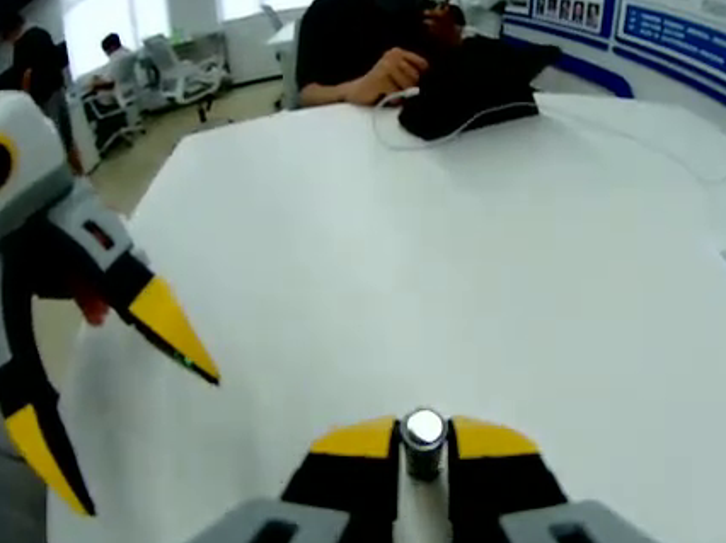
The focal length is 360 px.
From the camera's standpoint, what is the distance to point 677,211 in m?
0.270

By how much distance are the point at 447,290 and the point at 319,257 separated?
0.323 ft

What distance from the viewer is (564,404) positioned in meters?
0.161

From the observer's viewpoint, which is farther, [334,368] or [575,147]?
[575,147]

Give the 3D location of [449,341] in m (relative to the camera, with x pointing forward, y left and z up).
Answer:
(0.204, -0.050, -0.041)

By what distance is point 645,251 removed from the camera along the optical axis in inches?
9.30

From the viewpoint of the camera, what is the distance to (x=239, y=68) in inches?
152.43

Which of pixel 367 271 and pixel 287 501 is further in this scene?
pixel 367 271

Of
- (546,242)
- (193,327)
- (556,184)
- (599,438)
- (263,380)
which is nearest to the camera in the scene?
(599,438)

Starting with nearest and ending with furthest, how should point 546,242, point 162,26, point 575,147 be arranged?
point 546,242, point 575,147, point 162,26

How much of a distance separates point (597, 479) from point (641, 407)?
2.11 inches

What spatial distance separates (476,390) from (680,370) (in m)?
0.140

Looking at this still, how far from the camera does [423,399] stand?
179mm

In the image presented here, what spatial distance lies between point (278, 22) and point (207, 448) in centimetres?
353.0

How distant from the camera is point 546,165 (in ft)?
1.149

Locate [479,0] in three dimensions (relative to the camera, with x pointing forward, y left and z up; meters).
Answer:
(1.690, -0.656, 1.702)

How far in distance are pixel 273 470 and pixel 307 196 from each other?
9.76 inches

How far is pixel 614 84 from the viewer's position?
74.02 inches

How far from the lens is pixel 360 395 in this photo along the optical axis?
0.607ft

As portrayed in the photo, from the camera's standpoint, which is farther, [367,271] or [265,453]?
[367,271]

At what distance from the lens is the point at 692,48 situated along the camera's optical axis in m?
1.081

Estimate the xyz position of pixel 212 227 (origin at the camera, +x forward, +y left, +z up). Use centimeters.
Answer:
(31.8, 14.4, 3.9)

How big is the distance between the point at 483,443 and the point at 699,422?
0.568ft
